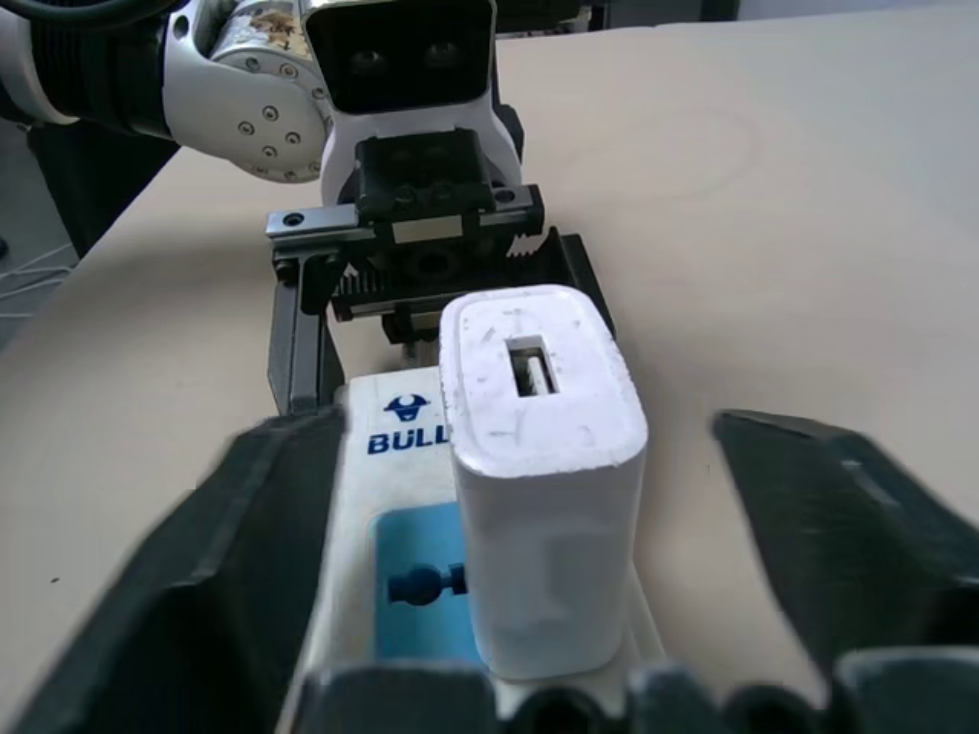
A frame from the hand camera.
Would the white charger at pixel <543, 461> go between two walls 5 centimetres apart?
yes
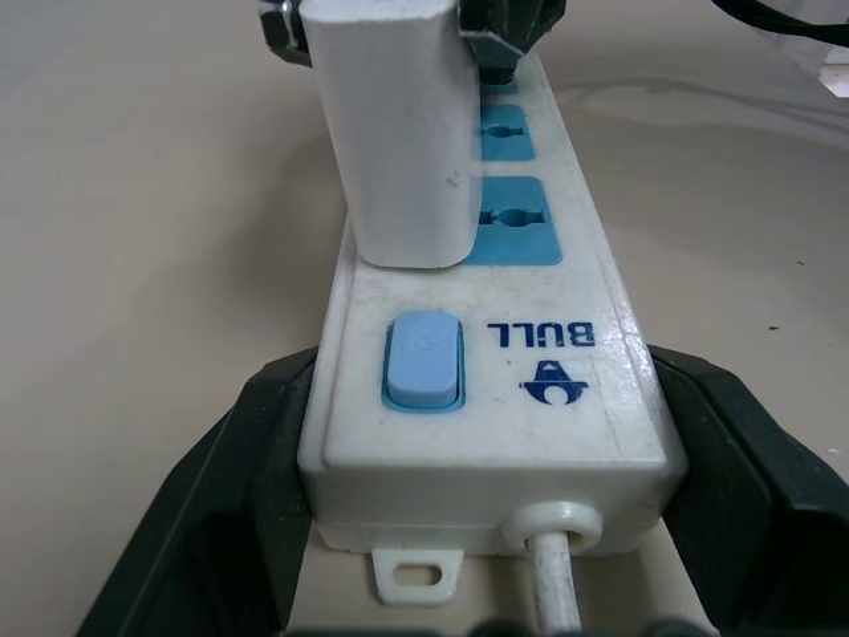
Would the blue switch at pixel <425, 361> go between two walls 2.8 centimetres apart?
yes
